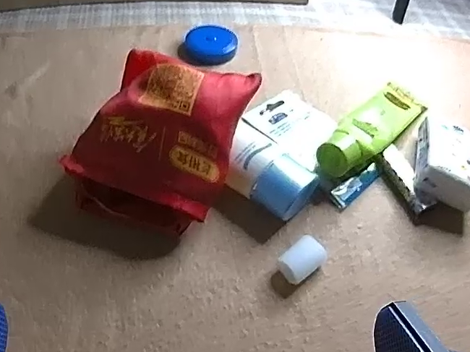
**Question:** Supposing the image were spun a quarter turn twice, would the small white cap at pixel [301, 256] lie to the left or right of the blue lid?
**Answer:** left

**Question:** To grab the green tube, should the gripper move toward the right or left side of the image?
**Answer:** right

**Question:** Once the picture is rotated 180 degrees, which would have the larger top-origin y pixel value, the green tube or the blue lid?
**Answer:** the blue lid

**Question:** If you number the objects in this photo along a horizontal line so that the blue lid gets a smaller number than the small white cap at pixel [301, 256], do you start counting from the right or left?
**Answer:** left

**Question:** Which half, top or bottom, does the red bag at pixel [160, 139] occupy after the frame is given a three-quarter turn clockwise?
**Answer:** bottom

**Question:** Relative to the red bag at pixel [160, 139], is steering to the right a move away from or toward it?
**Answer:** away from

